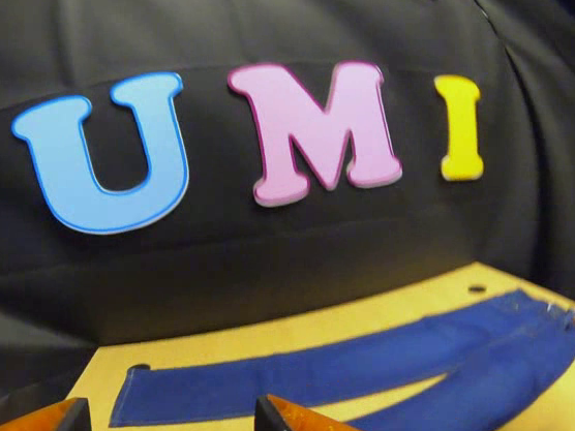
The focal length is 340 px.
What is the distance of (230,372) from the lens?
0.587 meters

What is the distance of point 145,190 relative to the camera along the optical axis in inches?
21.25

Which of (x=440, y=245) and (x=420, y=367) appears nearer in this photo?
(x=420, y=367)

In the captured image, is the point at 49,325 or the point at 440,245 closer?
the point at 49,325

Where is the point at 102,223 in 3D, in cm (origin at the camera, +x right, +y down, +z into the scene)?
(-32.1, 1.1, 52.5)

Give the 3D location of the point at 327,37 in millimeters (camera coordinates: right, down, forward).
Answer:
(120, -427, 621)

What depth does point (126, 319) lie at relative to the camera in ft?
2.015

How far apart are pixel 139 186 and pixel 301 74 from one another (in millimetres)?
393

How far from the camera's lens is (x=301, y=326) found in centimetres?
74.0

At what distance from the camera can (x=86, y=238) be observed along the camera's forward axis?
53.9cm

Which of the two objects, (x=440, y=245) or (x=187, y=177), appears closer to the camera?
(x=187, y=177)

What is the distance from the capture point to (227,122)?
0.573m

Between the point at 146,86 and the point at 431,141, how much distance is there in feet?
2.112

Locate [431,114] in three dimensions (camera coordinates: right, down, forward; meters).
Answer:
(0.382, -0.287, 0.747)

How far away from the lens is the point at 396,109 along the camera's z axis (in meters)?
0.699

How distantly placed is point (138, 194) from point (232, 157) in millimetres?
183

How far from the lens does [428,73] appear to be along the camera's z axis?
73.3 cm

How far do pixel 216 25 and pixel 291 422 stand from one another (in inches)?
26.35

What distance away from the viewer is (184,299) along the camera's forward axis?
64.0 centimetres

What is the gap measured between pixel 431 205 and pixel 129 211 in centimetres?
68.0

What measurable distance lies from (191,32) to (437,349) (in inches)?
32.09
